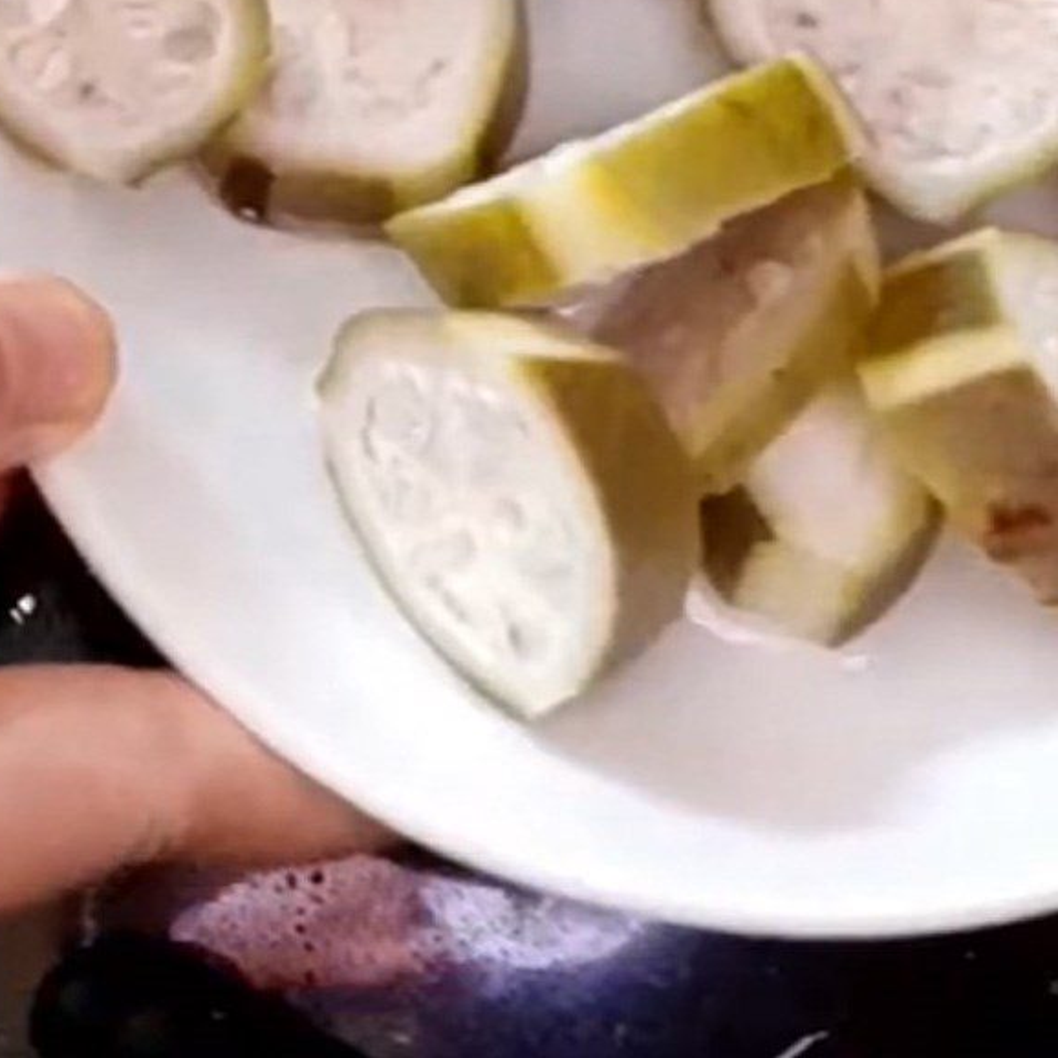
Say the depth of the round banana slice at 632,189.
Answer: 0.415 metres.
Estimate the actual length of the round banana slice at 632,189.
Answer: 0.043 metres.
